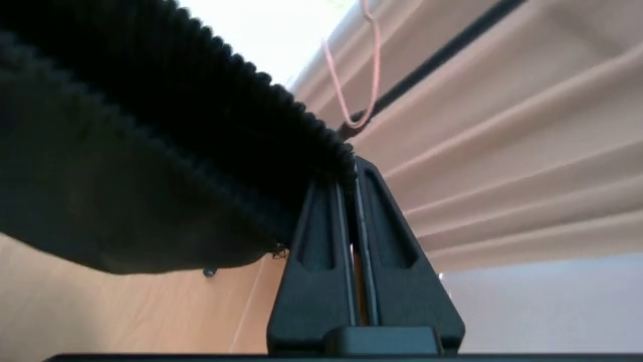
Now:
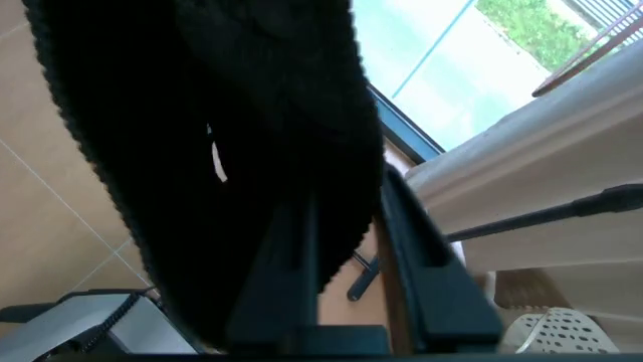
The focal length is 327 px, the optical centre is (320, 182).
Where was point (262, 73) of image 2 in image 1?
moved
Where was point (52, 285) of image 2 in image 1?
out of view
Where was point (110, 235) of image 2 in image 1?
out of view
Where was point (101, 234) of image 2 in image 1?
out of view
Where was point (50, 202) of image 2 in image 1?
out of view
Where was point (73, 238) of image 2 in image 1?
out of view
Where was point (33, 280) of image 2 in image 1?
out of view
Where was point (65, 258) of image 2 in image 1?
out of view
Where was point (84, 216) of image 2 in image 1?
out of view
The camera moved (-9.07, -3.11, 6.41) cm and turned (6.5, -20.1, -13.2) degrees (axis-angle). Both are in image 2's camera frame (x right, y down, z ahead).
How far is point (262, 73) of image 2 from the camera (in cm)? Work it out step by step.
In image 1: it moved, so can't triangulate
Estimated depth: about 10.9 cm
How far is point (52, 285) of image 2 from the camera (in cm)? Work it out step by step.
In image 1: out of view, so can't triangulate
Estimated depth: about 91.9 cm
